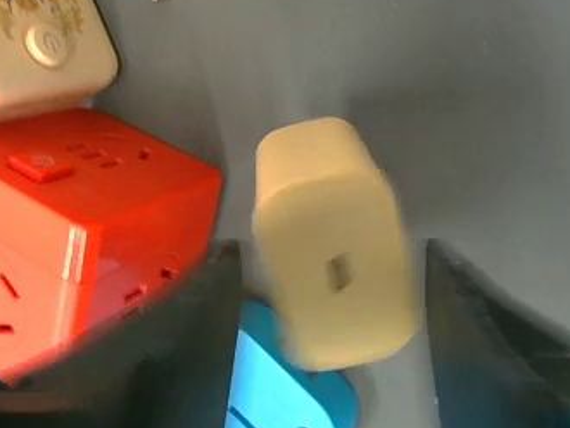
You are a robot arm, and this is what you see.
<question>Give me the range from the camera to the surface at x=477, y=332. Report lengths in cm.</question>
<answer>9.3 centimetres.</answer>
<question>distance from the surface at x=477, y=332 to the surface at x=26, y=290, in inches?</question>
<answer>4.9 inches.</answer>
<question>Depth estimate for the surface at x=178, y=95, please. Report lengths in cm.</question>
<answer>21.1 centimetres.</answer>
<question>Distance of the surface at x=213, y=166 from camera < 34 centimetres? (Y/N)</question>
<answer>Y.</answer>
